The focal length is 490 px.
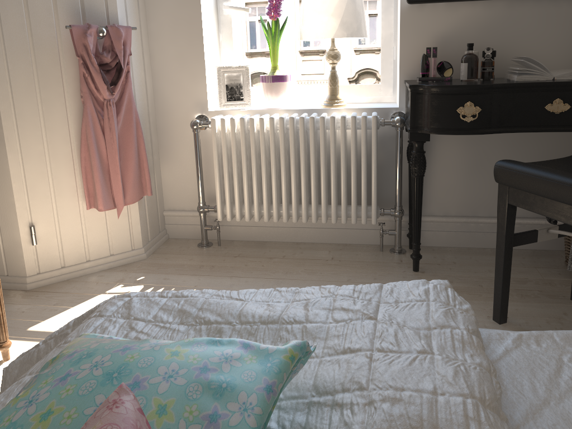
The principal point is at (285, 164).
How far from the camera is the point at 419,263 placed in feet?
7.43

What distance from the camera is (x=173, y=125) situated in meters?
2.57

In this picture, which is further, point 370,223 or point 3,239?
point 370,223

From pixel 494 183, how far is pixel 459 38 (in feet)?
2.30

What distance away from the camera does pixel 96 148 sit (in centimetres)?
216

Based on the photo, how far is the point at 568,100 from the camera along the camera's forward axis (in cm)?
187

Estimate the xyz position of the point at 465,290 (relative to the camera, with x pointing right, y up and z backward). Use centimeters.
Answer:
(73, -51, -200)

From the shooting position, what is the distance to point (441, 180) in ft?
7.84

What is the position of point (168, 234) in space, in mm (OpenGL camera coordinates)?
(-641, -380, -2698)

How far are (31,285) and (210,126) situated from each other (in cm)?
106

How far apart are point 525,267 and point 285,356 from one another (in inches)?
76.7

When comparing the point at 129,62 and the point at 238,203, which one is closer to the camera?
the point at 129,62

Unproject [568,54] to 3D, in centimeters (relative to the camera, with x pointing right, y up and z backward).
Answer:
(125, 49, -217)

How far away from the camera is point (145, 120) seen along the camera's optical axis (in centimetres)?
246

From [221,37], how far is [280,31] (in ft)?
1.22

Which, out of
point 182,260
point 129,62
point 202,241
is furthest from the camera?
point 202,241

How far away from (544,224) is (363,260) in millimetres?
880

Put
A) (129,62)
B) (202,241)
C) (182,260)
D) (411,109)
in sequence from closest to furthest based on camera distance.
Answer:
(411,109)
(129,62)
(182,260)
(202,241)

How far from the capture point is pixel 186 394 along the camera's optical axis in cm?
49

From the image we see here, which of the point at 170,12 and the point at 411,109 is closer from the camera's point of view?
the point at 411,109

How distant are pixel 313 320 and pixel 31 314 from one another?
1.58m

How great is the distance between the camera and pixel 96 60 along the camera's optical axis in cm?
214

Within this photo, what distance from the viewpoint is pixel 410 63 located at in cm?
230
